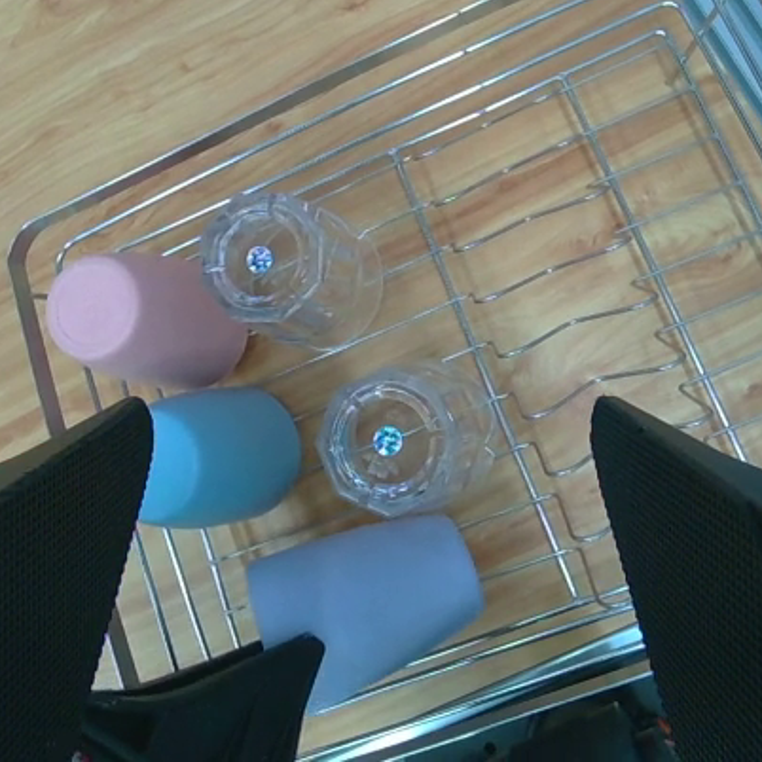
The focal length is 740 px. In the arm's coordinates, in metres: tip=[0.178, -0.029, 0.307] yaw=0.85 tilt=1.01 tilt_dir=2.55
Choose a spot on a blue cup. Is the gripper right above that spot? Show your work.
Blue cup: pixel (218, 455)
Going straight down, the gripper lands at: (466, 403)
Gap right in the picture ≈ -0.114 m
Gap up in the picture ≈ -0.024 m
Picture right, in the arm's axes = (cos(yaw), sin(yaw)) = (cos(0.85), sin(0.85)) = (0.660, 0.751)
Picture up, in the arm's axes = (-sin(yaw), cos(yaw)) = (-0.751, 0.660)
Move = gap right * picture right + gap up * picture up = -0.114 * (0.660, 0.751) + (-0.024) * (-0.751, 0.660) = (-0.057, -0.101) m
Goal = tip + move = (0.178, -0.029) + (-0.057, -0.101) = (0.121, -0.130) m
Distance to move = sqrt((-0.057)^2 + (-0.101)^2) = 0.116 m
Lined up (within 0.02 m)? 0.116 >= 0.02, so no
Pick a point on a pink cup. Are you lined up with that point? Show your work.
Pink cup: pixel (141, 317)
Going straight down, the gripper lands at: (466, 403)
Gap right in the picture ≈ -0.149 m
Gap up in the picture ≈ 0.041 m
Picture right, in the arm's axes = (cos(yaw), sin(yaw)) = (cos(0.85), sin(0.85)) = (0.660, 0.751)
Picture up, in the arm's axes = (-sin(yaw), cos(yaw)) = (-0.751, 0.660)
Move = gap right * picture right + gap up * picture up = -0.149 * (0.660, 0.751) + 0.041 * (-0.751, 0.660) = (-0.129, -0.085) m
Goal = tip + move = (0.178, -0.029) + (-0.129, -0.085) = (0.049, -0.114) m
Distance to move = sqrt((-0.129)^2 + (-0.085)^2) = 0.154 m
Lined up (within 0.02 m)? 0.154 >= 0.02, so no
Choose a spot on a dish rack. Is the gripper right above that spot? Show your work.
Dish rack: pixel (689, 272)
Going straight down, the gripper lands at: (466, 403)
Gap right in the picture ≈ 0.122 m
Gap up in the picture ≈ 0.074 m
Picture right, in the arm's axes = (cos(yaw), sin(yaw)) = (cos(0.85), sin(0.85)) = (0.660, 0.751)
Picture up, in the arm's axes = (-sin(yaw), cos(yaw)) = (-0.751, 0.660)
Move = gap right * picture right + gap up * picture up = 0.122 * (0.660, 0.751) + 0.074 * (-0.751, 0.660) = (0.025, 0.140) m
Goal = tip + move = (0.178, -0.029) + (0.025, 0.140) = (0.203, 0.111) m
Distance to move = sqrt(0.025^2 + 0.140^2) = 0.142 m
Lined up (within 0.02 m)? 0.142 >= 0.02, so no
